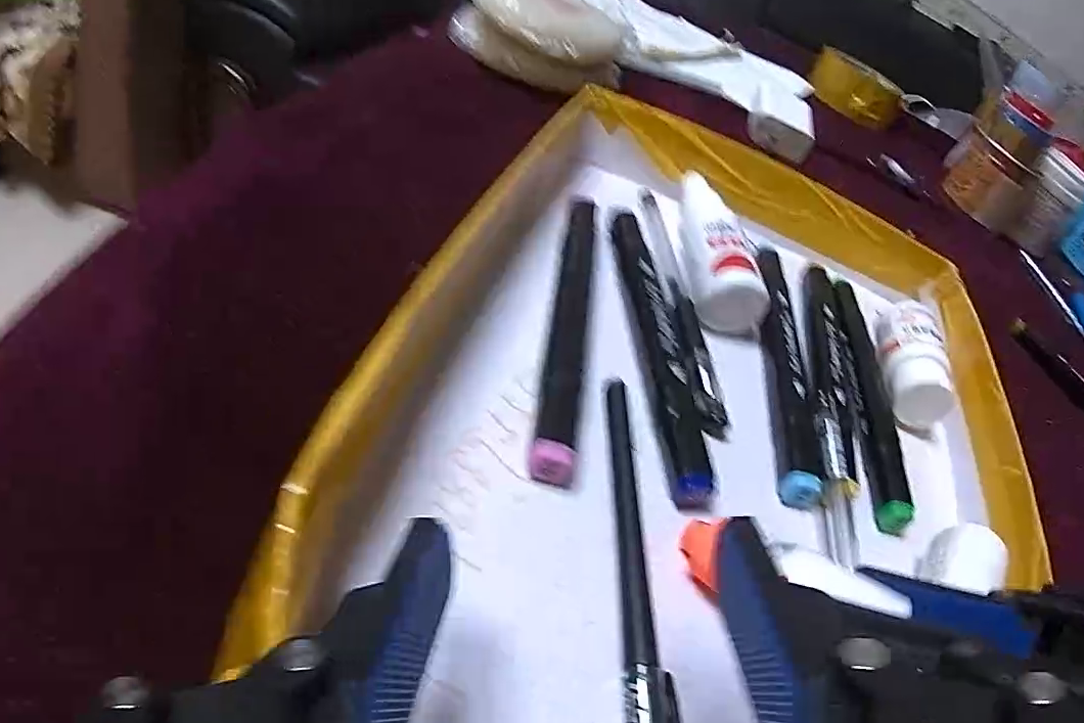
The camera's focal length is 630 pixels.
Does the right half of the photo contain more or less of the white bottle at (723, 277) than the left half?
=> more
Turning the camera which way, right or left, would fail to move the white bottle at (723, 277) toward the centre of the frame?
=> left
